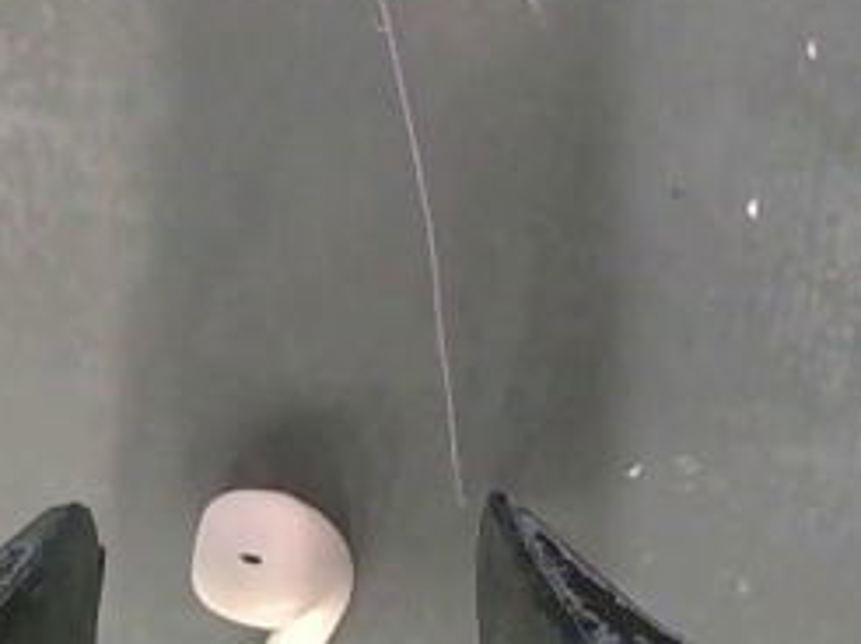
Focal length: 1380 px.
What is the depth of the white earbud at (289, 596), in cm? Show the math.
Real size ≈ 1.5 cm
Opposite edges: (230, 618), (352, 575)
Size in the image = √((352 - 230)² + (618 - 575)²) = 129 px
Distance = focal length × real size / size in the image = 1380 × 1.5 / 129 = 16.0 cm
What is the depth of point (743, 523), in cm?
15.2
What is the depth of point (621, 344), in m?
0.148
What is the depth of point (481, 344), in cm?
15.1
